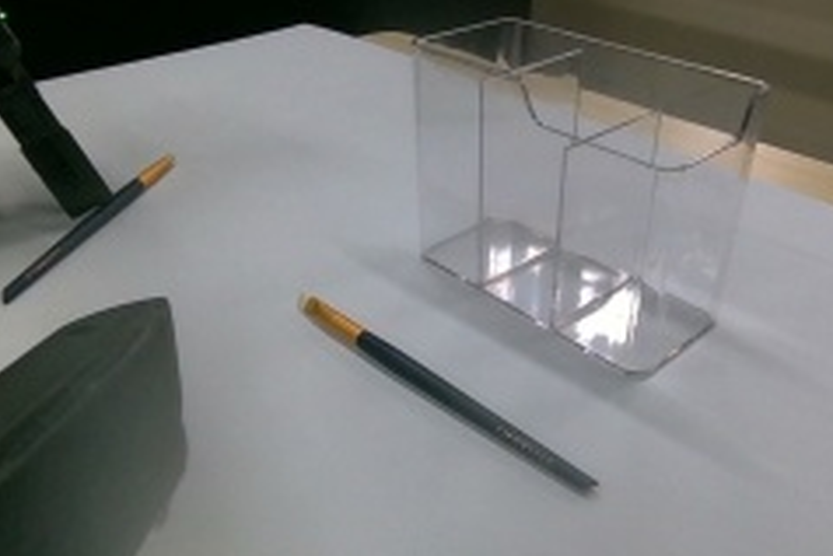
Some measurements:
Planning a pinch grasp on the organizer at pixel (603, 166): how wide is it? No need to be exact. Don't use digits.
One hundred thirty-two millimetres

Which is closer: the organizer at pixel (603, 166), the pencil at pixel (330, 319)?
The organizer

How far is the organizer at pixel (603, 166) away from the pencil at pixel (330, 319)? No need to be exact. Don't use digits.
One hundred twenty-five millimetres

